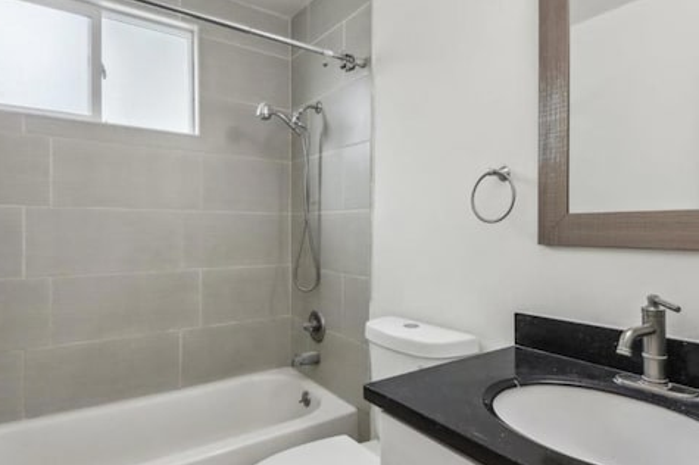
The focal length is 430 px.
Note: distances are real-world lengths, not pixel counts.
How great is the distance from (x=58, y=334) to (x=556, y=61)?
222cm

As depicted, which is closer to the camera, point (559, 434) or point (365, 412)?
point (559, 434)

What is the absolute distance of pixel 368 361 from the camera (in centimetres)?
193

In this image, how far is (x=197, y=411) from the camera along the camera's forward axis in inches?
87.4

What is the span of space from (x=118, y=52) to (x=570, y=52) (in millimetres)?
2060

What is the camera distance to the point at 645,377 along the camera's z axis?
2.94ft

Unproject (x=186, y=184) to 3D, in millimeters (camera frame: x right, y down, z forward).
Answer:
(-815, -239, 2259)

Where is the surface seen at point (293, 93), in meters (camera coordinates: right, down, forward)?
(-0.31, -0.80, 2.54)

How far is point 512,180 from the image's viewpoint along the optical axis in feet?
4.16

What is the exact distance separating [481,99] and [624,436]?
101cm

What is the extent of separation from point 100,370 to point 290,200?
124cm

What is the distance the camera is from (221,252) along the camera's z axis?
2349 mm

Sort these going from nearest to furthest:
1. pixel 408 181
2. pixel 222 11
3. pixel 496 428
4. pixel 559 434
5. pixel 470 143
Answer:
pixel 496 428 < pixel 559 434 < pixel 470 143 < pixel 408 181 < pixel 222 11

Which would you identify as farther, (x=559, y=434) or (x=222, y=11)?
(x=222, y=11)

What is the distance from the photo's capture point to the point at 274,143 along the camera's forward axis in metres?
2.51

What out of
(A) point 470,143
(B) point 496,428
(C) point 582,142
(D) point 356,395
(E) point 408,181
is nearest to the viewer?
(B) point 496,428

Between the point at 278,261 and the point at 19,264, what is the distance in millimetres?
1145

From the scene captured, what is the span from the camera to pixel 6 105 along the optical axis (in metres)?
1.93

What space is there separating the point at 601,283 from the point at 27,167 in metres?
2.20

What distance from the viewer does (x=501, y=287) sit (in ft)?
4.29

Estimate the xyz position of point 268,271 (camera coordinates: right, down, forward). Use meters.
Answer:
(-0.45, 0.22, 2.49)

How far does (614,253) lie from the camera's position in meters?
1.03

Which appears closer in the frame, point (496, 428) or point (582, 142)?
point (496, 428)
